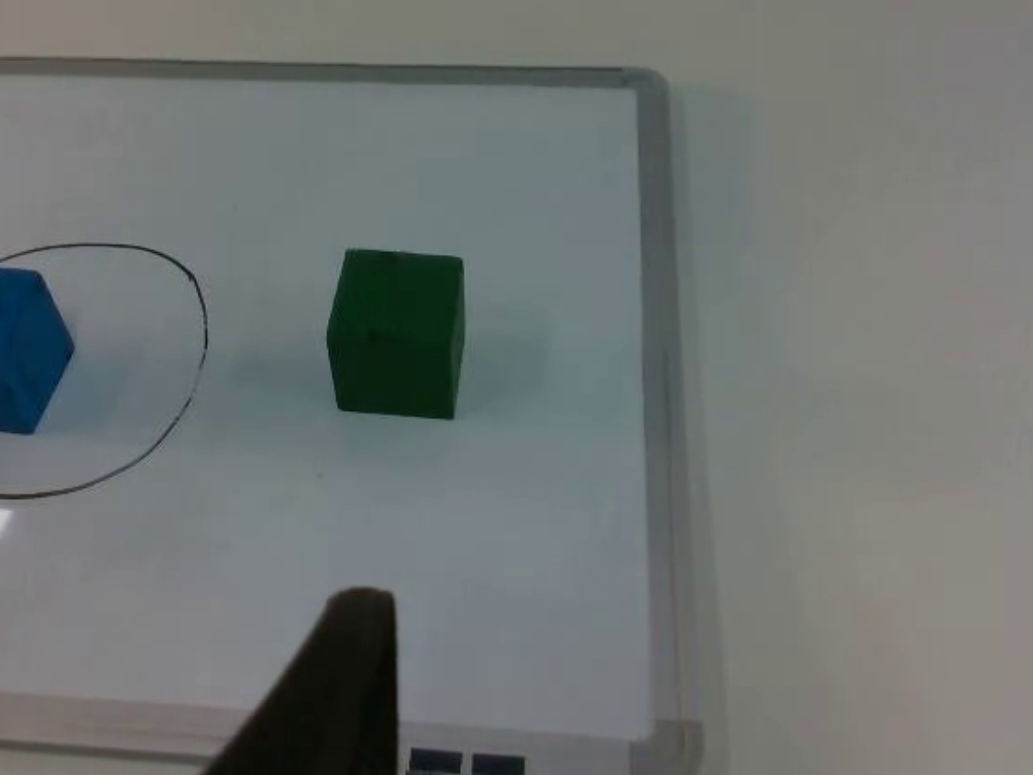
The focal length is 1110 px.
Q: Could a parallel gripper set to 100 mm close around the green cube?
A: Yes
